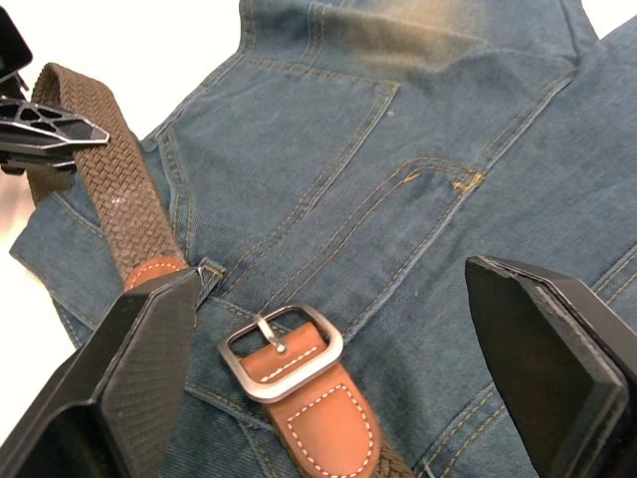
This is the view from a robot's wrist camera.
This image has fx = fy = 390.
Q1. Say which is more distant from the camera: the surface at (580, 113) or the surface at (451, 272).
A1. The surface at (580, 113).

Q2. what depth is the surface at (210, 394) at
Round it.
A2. 17 cm.

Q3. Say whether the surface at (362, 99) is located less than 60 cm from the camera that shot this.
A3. Yes.

